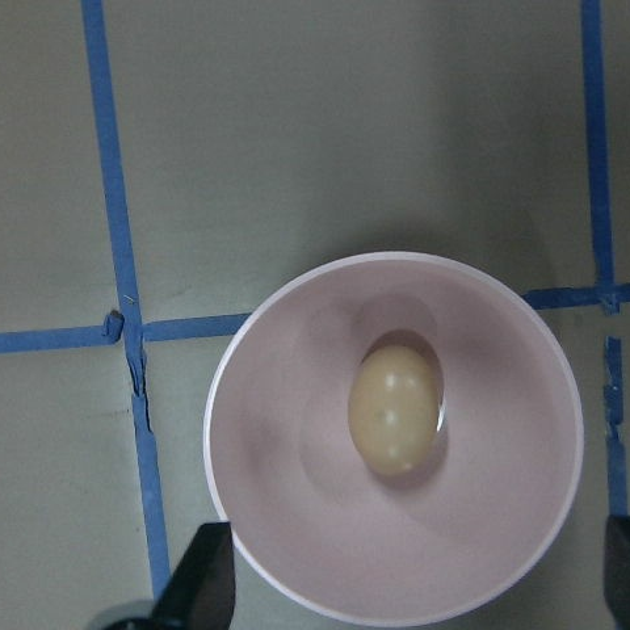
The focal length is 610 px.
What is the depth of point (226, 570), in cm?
13.9
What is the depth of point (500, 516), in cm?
26.7
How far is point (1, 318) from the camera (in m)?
0.294
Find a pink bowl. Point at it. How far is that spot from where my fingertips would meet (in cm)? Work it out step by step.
Where the fingertips would meet: pixel (414, 534), depth ~ 16.0 cm
Pink bowl: pixel (418, 550), depth ~ 27.3 cm
Forward = object depth - fingertip depth = 27.3 - 16.0 = 11.3 cm
Right of the fingertips ~ 1.0 cm
Down from the fingertips ~ 4.8 cm
Total distance = sqrt(forward**2 + right**2 + down**2) = sqrt(11.3**2 + 1.0**2 + 4.8**2) = 12.3 cm
